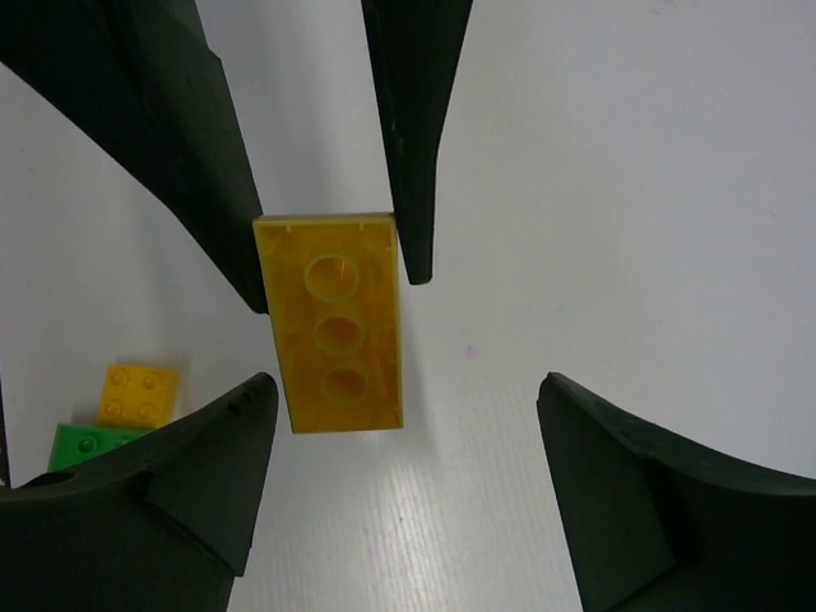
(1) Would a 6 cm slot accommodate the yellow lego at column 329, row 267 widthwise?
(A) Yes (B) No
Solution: (A)
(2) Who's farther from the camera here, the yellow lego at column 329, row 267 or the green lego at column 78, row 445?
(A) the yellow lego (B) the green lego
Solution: (B)
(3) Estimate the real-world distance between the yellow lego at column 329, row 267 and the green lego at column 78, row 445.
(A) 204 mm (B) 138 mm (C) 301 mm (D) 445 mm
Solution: (A)
